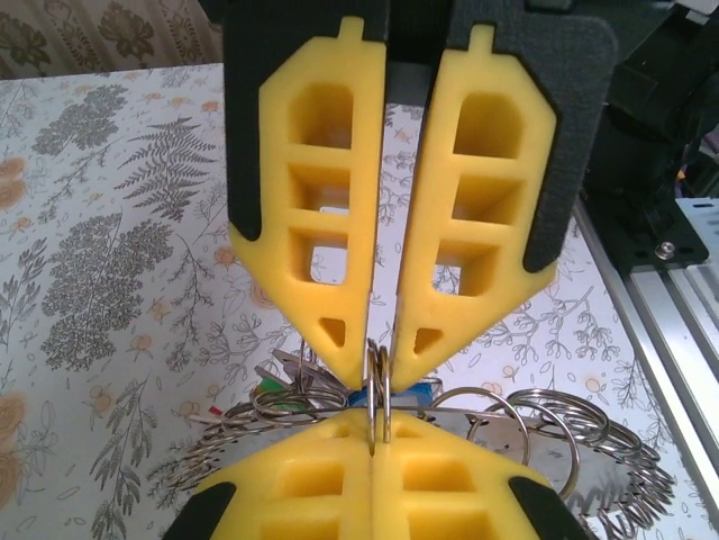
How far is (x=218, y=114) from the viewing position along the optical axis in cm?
48.5

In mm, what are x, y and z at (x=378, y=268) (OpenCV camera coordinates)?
(12, -2, 354)

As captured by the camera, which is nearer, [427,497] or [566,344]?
[427,497]

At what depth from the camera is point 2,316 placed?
13.54 inches

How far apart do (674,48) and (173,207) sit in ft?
1.320

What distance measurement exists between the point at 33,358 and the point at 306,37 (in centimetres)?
35.9

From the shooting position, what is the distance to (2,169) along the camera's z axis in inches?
17.72

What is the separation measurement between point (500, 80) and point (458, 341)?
1.79 inches

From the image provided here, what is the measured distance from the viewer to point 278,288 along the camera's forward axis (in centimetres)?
8.1

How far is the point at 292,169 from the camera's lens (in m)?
0.077

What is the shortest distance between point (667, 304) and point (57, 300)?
0.474m

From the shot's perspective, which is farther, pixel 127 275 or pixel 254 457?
pixel 127 275

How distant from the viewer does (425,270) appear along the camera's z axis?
0.256 feet

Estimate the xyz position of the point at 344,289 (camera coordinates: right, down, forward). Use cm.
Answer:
(-0.3, 0.3, 8.0)

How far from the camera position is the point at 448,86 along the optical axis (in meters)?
0.070

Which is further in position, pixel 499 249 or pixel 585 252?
pixel 585 252

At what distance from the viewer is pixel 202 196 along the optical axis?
16.18 inches
